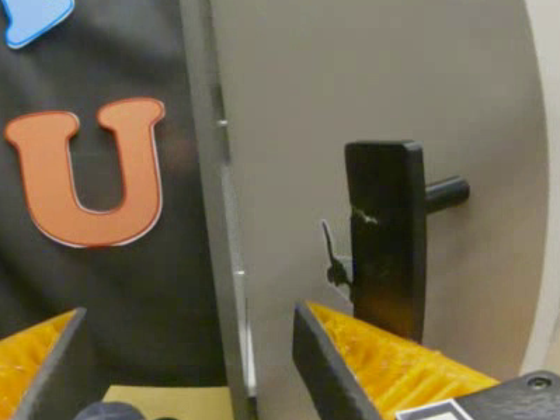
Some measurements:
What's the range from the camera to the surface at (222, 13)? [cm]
About 29.2 centimetres from the camera.

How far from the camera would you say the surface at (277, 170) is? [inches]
11.1 inches, roughly.

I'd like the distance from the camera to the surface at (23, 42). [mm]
718 millimetres or so.

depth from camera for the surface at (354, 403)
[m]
0.097 metres, roughly.

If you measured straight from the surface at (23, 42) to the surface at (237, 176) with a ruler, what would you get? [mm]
Estimated: 691 millimetres.

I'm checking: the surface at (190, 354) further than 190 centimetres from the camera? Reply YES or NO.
NO

